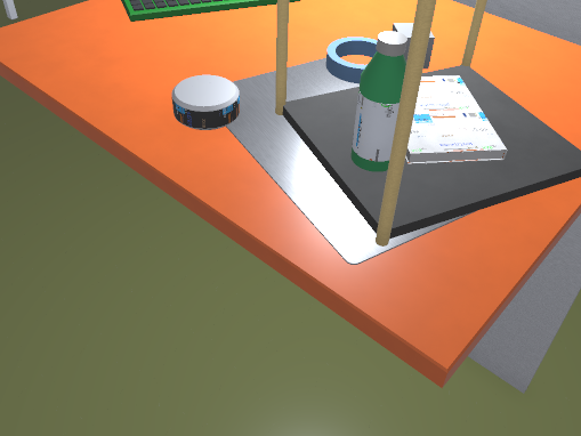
depth of the surface at (438, 3)
A: 108 cm B: 51 cm
A: 108 cm
I want to know how far the can at (206, 102) is from the camera.
A: 236 cm B: 160 cm C: 73 cm D: 108 cm
C: 73 cm
Distance of the book at (450, 126) from the lens?
A: 72 cm B: 114 cm
A: 72 cm
Compute the depth of the bottle at (379, 103) in camera coordinates.
A: 16 cm B: 61 cm C: 31 cm
B: 61 cm
How far are the bottle at (379, 103) and the surface at (260, 1) from each other?
A: 51 cm B: 76 cm
A: 51 cm
camera to the surface at (429, 120) distance pls
A: 156 cm B: 73 cm C: 34 cm D: 16 cm
B: 73 cm
Q: distance between the book at (450, 126) and the can at (206, 102)?
A: 16 cm B: 30 cm
B: 30 cm
